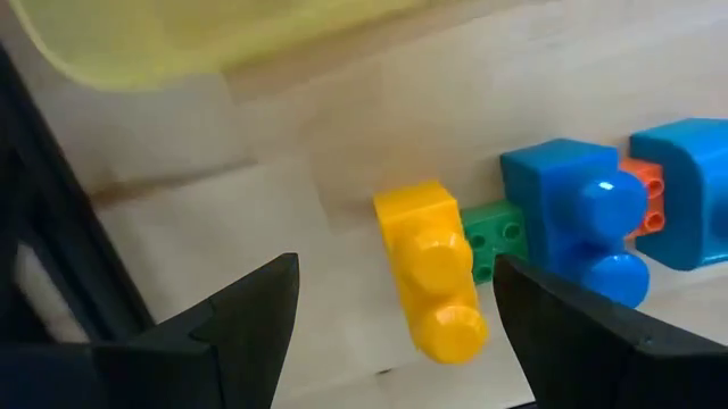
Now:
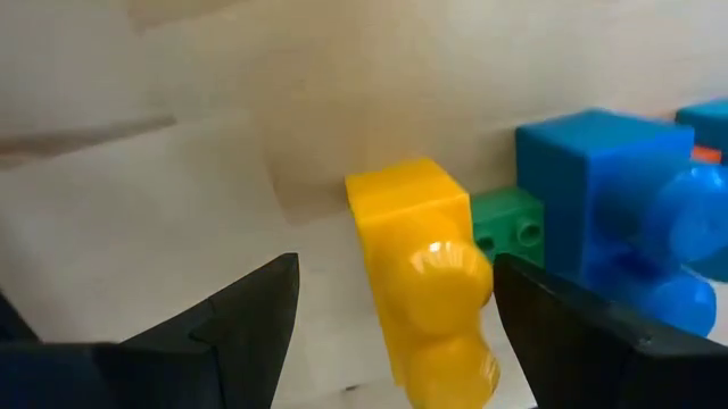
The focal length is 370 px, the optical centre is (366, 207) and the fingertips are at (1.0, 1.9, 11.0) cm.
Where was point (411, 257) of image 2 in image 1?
[417, 238]
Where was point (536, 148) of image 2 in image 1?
[513, 169]
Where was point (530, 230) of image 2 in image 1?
[512, 229]
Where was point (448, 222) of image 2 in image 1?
[443, 217]
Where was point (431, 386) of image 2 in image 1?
[436, 339]
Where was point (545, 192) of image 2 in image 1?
[522, 201]
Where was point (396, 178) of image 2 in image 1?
[410, 193]
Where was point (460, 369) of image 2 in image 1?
[457, 319]
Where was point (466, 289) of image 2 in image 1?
[457, 259]
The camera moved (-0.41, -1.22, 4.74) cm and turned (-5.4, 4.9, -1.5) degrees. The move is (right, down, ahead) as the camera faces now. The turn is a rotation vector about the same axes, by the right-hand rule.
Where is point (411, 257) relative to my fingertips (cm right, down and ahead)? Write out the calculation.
Same point in image 1: (417, 238)
Lens distortion: small
With the camera's turn undone = (417, 238) rotated by (5.4, -4.9, 1.5) degrees = (385, 204)
Parallax in y = 204 - 257 = -53 px
Pixels from centre = 204 - 207 = -3 px
Depth = (focal length · move down - pixels from centre · move ahead) / parallax = (370 · (-1.22) - (-3) · 4.74) / (-53) = (-451.4 - (-14.22)) / (-53) = -437.18 / (-53) = 8.2 cm
Right of the camera = (x - centre x) · depth / focal length = (411 - 366) · 8.2 / 370 = 1.0 cm
Down from the camera = (y - centre y) · depth / focal length = (257 - 207) · 8.2 / 370 = 1.1 cm
Offset = (right, down, depth) - fingertips = (1.0, 1.1, 8.2) - (1.0, 1.9, 11.0) = (0.0, -0.8, -2.8) cm
Is that point where the fingertips would close? maybe
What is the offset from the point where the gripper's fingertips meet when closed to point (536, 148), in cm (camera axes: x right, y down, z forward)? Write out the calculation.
Same point in image 1: (513, 169)
Lens distortion: small
With the camera's turn undone = (513, 169) rotated by (5.4, -4.9, 1.5) degrees = (481, 138)
Parallax in x = 481 - 536 = -55 px
Pixels from centre = 481 - 366 = 115 px
Depth = (focal length · move right - pixels from centre · move ahead) / parallax = (370 · (-0.41) - 115 · 4.74) / (-55) = (-151.7 - 545.1) / (-55) = -696.8 / (-55) = 12.7 cm
Right of the camera = (x - centre x) · depth / focal length = (536 - 366) · 12.7 / 370 = 5.8 cm
Down from the camera = (y - centre y) · depth / focal length = (148 - 207) · 12.7 / 370 = -2.0 cm
Offset = (right, down, depth) - fingertips = (5.8, -2.0, 12.7) - (1.0, 1.9, 11.0) = (4.8, -3.9, 1.7) cm
Is that point where the fingertips would close? no
